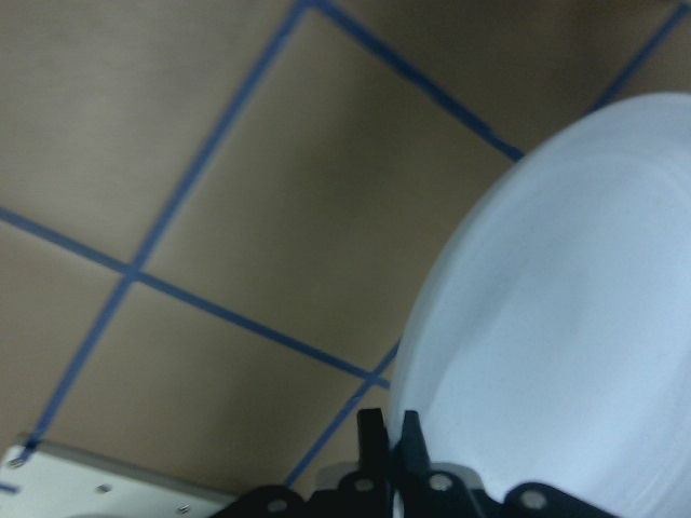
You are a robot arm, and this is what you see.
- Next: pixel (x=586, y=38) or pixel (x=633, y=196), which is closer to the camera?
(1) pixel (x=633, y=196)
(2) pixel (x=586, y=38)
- 1
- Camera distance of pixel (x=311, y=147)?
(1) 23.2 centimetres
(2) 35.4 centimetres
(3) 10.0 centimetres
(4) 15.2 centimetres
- 2
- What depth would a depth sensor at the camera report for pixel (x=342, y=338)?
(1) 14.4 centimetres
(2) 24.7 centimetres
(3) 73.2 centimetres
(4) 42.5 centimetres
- 4
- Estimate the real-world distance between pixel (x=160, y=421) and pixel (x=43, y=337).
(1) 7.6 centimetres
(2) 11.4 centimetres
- 2
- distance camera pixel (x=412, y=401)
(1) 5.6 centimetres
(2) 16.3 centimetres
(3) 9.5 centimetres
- 2
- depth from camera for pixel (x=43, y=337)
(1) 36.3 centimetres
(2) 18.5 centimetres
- 1
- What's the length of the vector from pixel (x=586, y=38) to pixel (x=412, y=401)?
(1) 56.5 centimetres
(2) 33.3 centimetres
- 2
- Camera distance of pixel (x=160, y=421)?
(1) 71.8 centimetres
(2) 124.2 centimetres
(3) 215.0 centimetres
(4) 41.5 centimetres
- 4
